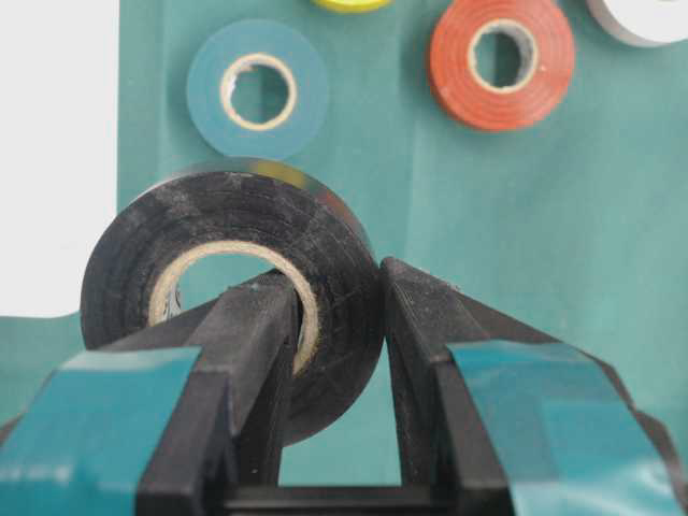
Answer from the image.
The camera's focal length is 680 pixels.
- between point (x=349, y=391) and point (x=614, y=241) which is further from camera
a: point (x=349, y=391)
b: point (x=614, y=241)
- b
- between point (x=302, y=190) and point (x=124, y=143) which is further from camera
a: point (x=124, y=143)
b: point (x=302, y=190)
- a
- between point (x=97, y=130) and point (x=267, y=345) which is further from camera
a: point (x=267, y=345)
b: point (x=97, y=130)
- b
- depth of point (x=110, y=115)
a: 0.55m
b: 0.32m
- b
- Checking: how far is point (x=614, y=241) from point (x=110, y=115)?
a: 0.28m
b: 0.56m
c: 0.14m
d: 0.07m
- a
